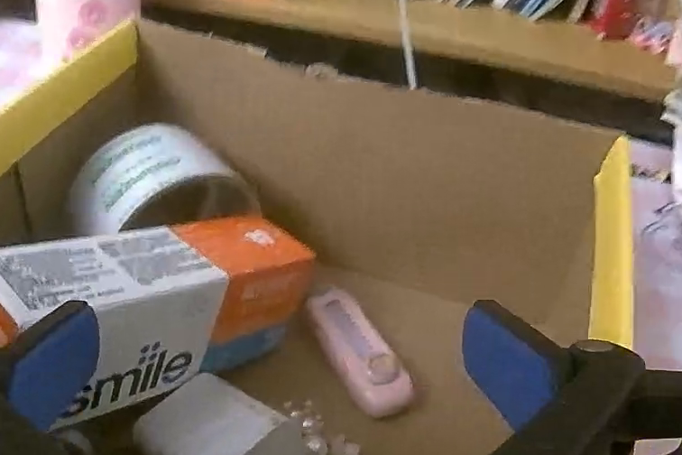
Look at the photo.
How wide should I open the fingers to get around the pink clip?
A. 2.6 cm
B. 4.4 cm
C. 1.6 cm
A
Please tell me whether the white charger or the pink clip is farther from the camera.
A. the white charger
B. the pink clip
B
